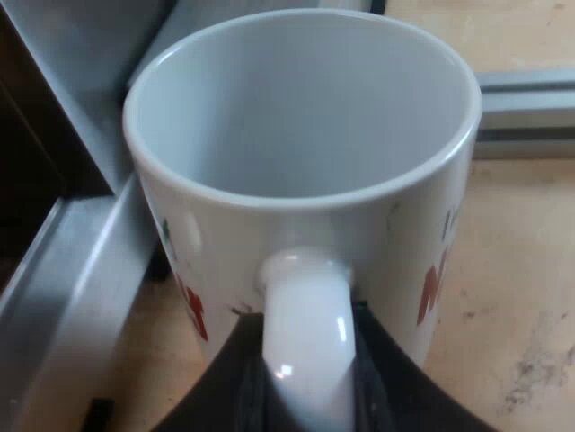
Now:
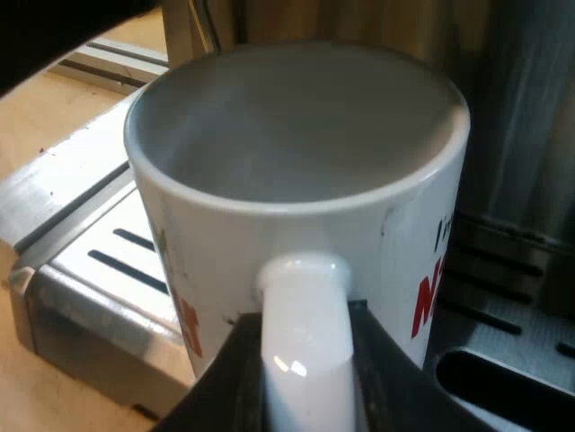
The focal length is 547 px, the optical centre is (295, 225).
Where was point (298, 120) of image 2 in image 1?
out of view
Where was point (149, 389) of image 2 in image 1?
out of view
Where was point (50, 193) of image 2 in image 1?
out of view
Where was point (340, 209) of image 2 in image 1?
moved
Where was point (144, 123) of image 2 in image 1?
moved
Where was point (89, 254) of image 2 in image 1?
out of view
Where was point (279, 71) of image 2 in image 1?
out of view
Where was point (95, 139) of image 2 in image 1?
out of view
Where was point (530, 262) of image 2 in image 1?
out of view
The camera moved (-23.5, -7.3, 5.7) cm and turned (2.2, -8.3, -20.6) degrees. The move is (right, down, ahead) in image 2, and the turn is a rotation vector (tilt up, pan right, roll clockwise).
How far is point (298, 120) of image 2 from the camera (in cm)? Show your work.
Same point in image 1: out of view, so can't triangulate
Depth ~ 17.3 cm
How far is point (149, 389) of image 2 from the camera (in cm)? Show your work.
Same point in image 1: out of view, so can't triangulate
Depth ~ 22.6 cm
